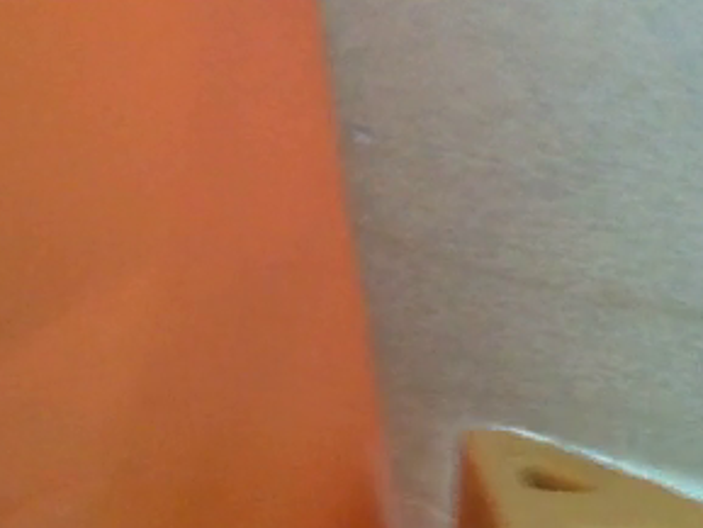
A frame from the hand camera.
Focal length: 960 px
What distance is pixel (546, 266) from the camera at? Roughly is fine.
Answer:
Maybe 10 cm.
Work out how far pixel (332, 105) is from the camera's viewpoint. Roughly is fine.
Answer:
About 10 cm.
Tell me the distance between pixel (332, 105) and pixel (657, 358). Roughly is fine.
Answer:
The distance is about 4 cm.
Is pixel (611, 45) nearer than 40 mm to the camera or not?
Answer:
no
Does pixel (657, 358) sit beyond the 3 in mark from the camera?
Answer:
yes
